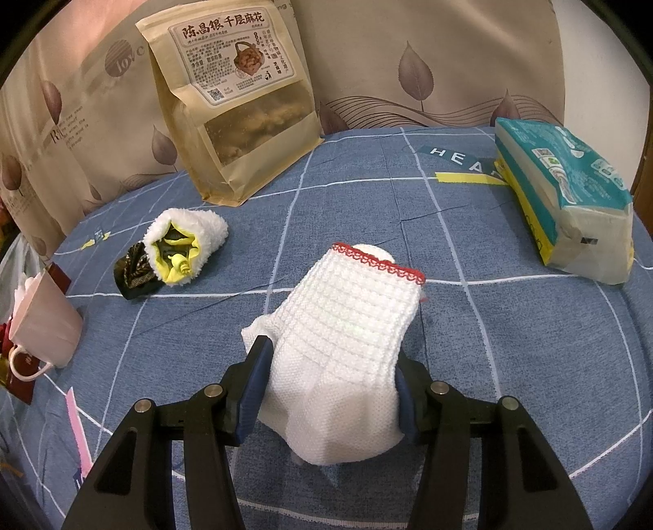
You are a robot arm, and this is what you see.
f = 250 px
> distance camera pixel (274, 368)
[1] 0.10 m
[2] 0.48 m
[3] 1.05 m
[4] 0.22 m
1
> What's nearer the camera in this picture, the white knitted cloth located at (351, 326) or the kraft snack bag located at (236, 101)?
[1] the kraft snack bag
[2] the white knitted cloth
2
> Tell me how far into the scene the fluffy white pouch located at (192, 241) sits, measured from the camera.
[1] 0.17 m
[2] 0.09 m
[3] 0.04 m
1
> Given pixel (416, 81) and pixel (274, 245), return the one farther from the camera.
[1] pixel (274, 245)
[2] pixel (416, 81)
2
